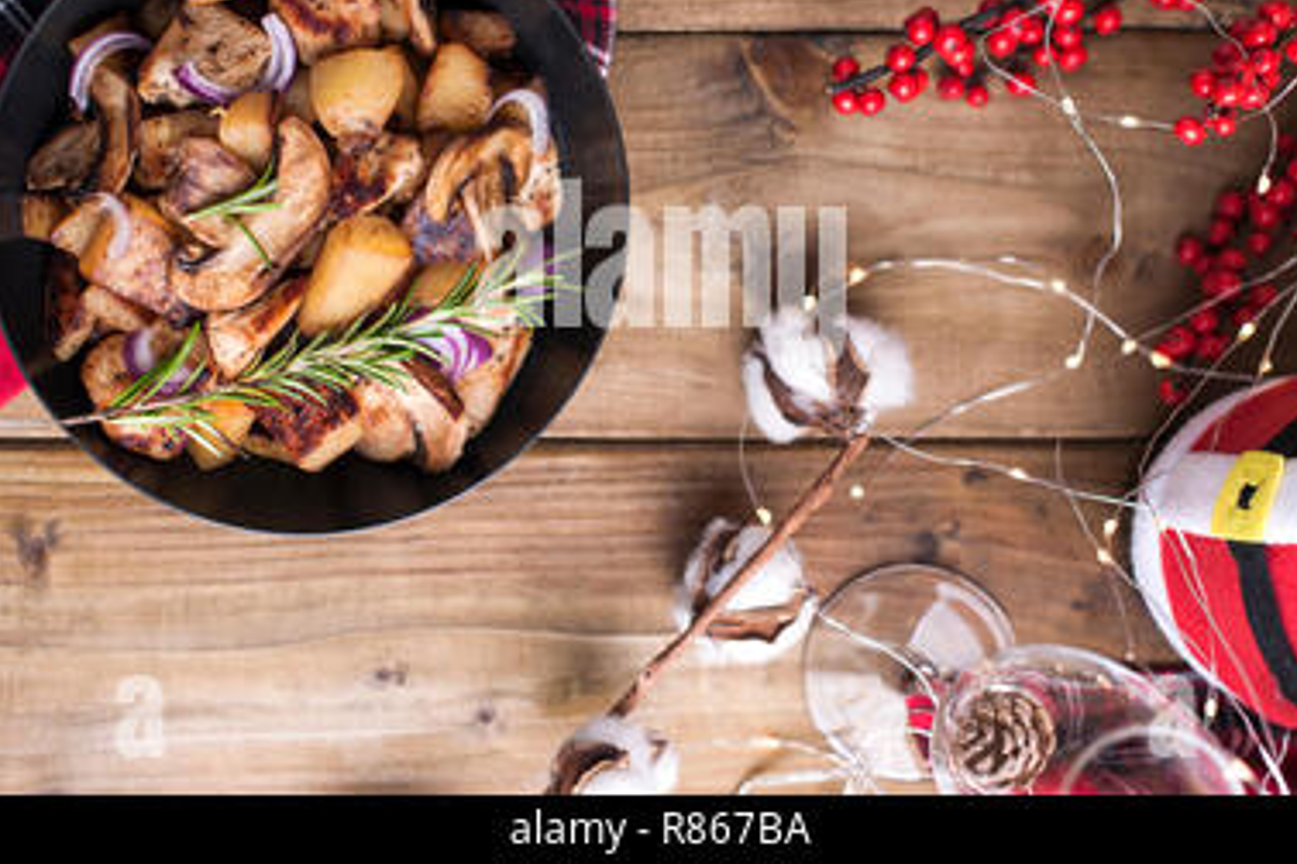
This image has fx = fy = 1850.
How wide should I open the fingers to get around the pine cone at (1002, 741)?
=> 3.9 centimeters.
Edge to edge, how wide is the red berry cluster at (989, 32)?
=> 3.9 centimeters.
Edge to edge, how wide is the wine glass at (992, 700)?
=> 7.3 centimeters.
